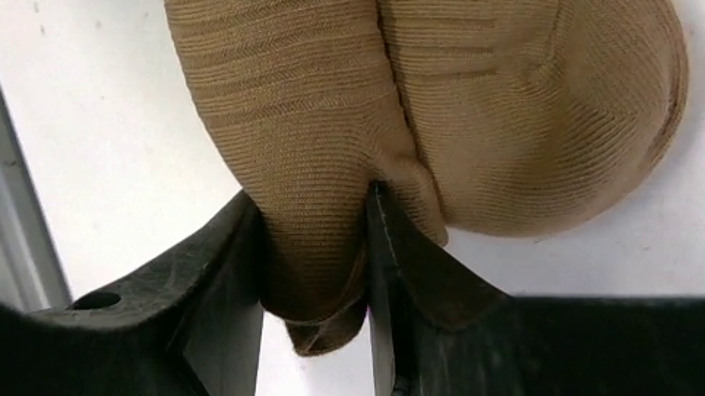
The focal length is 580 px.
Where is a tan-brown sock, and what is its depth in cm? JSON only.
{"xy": [272, 15], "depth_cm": 11.6}
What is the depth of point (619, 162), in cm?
11.2
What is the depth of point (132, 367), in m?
0.053
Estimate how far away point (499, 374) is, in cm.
3.4
